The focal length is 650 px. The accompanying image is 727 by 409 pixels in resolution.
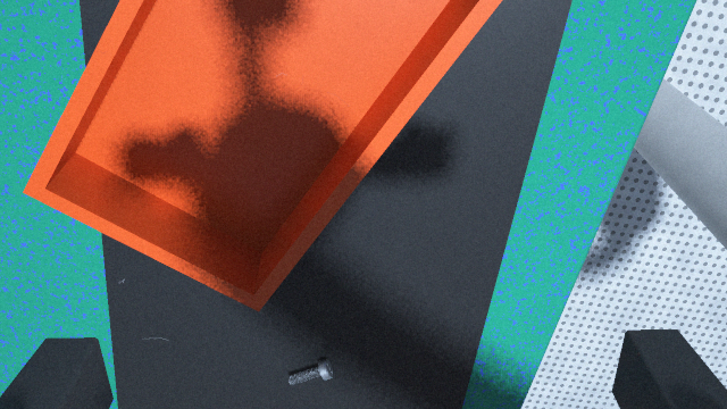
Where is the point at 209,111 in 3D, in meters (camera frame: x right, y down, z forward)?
(-0.069, -0.042, 0.293)

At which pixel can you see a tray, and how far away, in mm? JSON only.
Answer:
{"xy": [242, 124], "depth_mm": 296}

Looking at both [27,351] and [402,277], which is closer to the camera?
[402,277]

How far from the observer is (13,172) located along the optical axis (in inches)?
12.28

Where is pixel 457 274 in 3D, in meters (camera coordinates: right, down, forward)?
(0.049, 0.037, 0.345)

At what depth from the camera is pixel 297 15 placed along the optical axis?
0.895 ft

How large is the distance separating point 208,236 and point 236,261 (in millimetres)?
18

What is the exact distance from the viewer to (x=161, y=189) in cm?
31.2

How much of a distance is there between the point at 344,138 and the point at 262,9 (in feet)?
0.22

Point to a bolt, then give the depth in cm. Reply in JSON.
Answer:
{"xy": [312, 373], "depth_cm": 36.7}

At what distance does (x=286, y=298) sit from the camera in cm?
35.0

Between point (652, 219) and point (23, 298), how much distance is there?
3.247 ft

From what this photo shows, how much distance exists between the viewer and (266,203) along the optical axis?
0.32m

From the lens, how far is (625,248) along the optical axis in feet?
3.65

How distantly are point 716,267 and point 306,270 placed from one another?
3.366 feet

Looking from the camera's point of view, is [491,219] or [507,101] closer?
[507,101]

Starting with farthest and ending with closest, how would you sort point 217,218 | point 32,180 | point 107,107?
point 217,218 → point 107,107 → point 32,180

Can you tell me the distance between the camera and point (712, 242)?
1110 millimetres

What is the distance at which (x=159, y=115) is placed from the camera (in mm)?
293
